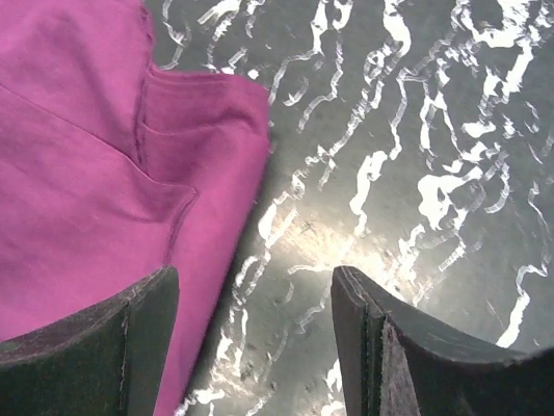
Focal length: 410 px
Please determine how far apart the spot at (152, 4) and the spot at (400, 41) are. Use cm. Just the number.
20.9

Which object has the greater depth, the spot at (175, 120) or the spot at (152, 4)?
spot at (152, 4)

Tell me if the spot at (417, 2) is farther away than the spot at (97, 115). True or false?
True.

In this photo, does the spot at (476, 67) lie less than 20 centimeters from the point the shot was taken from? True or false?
False.

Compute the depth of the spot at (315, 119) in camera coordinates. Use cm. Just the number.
32.8

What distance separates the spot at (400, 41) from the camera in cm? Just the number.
33.4

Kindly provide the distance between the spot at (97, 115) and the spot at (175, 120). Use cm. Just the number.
5.6

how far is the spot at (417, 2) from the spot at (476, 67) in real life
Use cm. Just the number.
7.2

